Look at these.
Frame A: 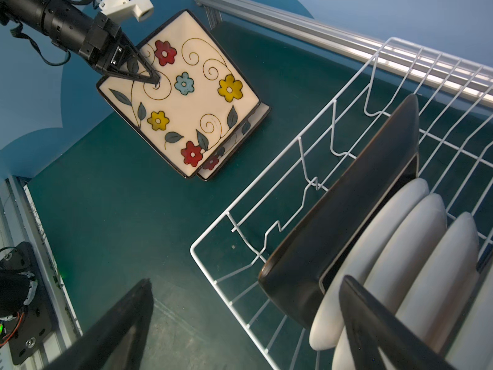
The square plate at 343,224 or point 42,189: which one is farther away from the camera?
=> Point 42,189.
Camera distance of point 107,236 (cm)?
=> Approximately 41.6 centimetres.
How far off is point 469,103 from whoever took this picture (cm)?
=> Approximately 34.1 centimetres.
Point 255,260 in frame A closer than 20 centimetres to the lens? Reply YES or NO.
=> NO.
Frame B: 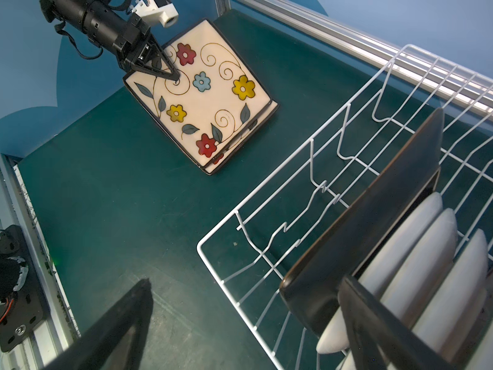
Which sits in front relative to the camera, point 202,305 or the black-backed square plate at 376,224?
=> The black-backed square plate at 376,224.
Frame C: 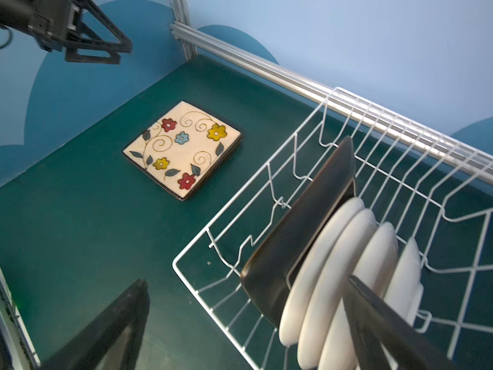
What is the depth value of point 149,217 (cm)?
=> Approximately 43.4 centimetres.
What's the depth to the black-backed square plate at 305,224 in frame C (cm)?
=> Approximately 21.2 centimetres.
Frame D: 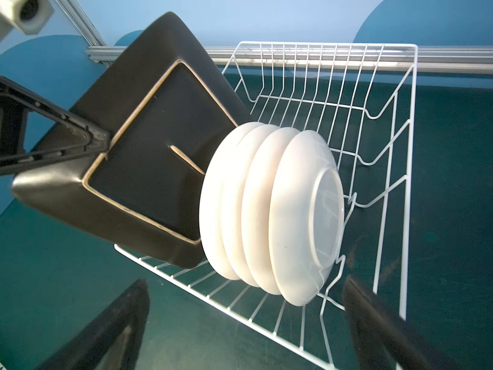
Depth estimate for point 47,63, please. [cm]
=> Approximately 56.5 centimetres.
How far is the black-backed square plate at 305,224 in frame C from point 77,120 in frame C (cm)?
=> Approximately 69.0 centimetres.
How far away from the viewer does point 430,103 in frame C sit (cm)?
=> Approximately 40.7 centimetres.
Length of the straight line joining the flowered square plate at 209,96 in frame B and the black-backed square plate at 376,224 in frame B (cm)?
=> Approximately 35.6 centimetres.
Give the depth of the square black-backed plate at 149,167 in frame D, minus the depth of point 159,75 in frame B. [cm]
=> -17.0 centimetres.
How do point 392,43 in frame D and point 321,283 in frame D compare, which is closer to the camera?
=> Point 321,283 in frame D.
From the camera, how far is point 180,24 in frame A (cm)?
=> Approximately 34.2 centimetres.
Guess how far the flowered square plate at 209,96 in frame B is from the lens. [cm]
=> Approximately 40.3 centimetres.
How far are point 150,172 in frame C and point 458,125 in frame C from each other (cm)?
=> Approximately 64.0 centimetres.
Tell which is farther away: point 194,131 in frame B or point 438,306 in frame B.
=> Point 194,131 in frame B.
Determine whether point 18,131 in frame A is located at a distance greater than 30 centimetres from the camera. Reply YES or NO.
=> YES.
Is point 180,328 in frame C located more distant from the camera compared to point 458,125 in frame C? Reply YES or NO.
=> NO.
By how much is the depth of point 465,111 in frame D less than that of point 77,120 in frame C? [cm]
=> 18.3 centimetres.
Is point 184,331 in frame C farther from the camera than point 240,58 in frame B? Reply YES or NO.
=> NO.
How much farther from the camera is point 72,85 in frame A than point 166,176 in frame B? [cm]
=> 8.8 centimetres.
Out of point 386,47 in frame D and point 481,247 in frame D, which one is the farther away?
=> Point 386,47 in frame D.
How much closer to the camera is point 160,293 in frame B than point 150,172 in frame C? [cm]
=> 11.4 centimetres.
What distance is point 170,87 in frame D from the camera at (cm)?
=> Approximately 19.3 centimetres.
